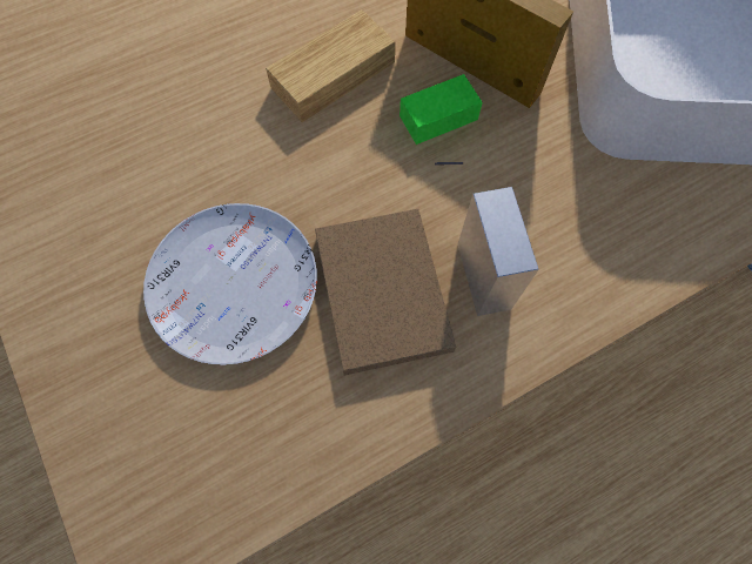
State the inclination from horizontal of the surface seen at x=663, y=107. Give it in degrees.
~90°.
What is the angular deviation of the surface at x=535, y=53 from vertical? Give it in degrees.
~0°.
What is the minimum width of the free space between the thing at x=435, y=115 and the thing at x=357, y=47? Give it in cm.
~7 cm.
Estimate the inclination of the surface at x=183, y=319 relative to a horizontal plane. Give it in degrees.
~0°.
